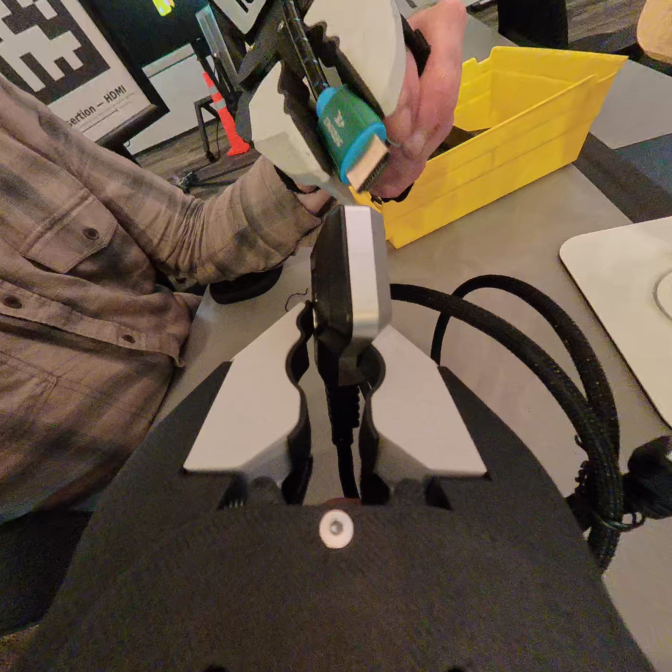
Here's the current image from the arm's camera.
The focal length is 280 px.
the yellow plastic bin at pixel (x=509, y=138) or the surface at (x=594, y=319) in front:
surface at (x=594, y=319)
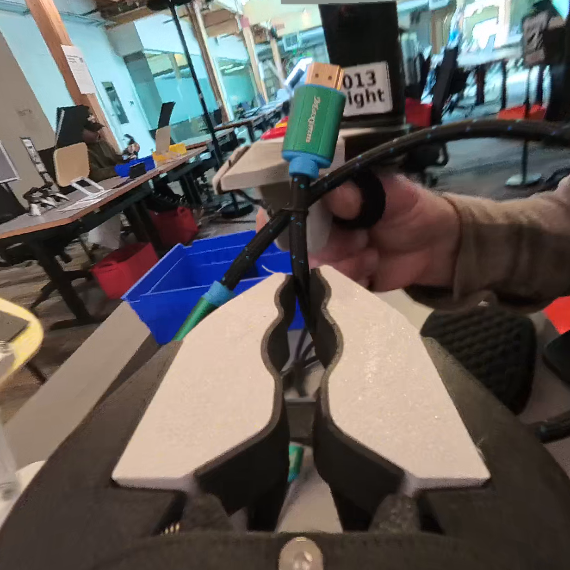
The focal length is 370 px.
the surface at (x=566, y=512) or the surface at (x=371, y=297) in front:
surface at (x=566, y=512)
